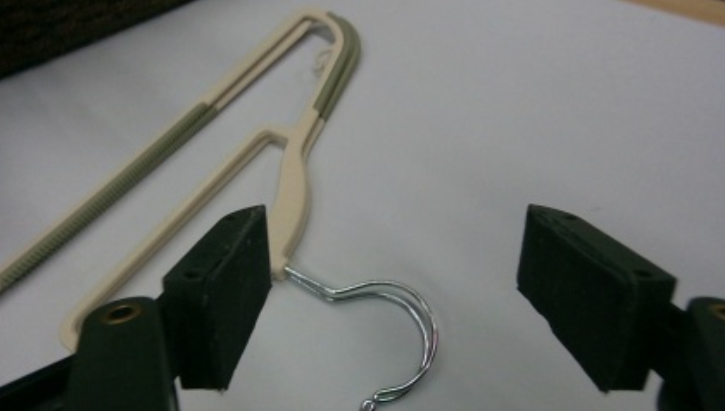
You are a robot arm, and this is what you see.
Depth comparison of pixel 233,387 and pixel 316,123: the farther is pixel 316,123.
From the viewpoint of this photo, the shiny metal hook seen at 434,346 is 0.16 m away.
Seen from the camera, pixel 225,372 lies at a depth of 0.07 m.
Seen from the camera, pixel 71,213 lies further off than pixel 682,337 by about 0.15 m.
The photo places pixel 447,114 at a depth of 0.25 m.
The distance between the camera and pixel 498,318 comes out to 0.16 m.
